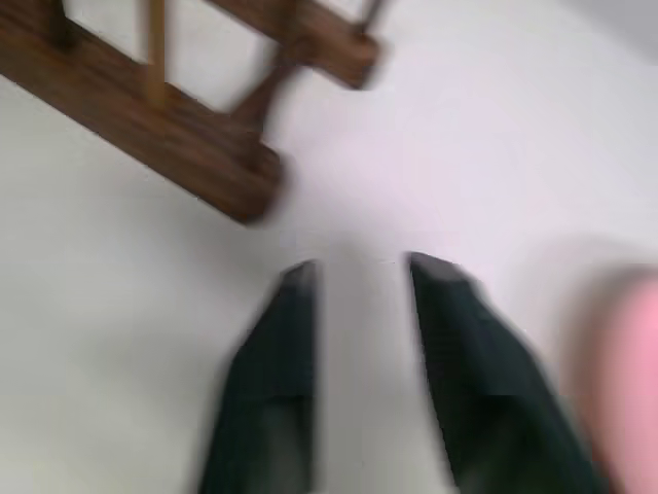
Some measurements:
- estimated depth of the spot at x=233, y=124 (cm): 14.0
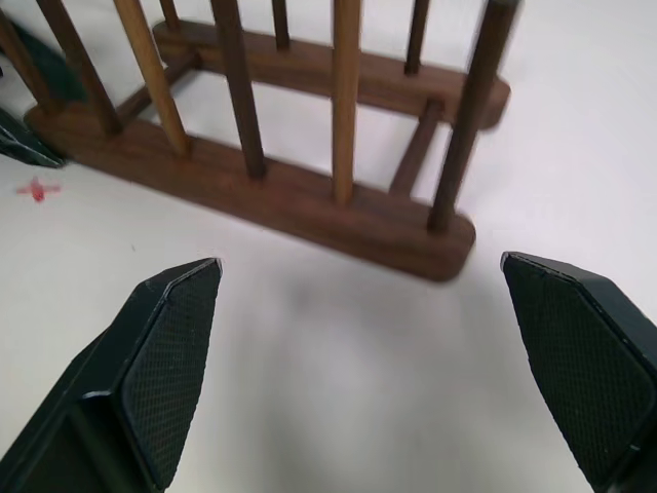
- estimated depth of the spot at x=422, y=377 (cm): 12.7
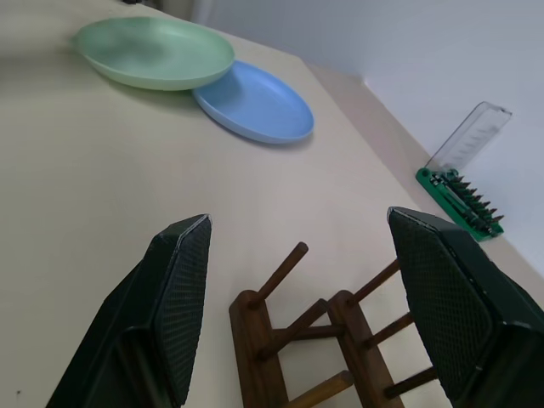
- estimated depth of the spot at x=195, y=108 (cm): 41.1
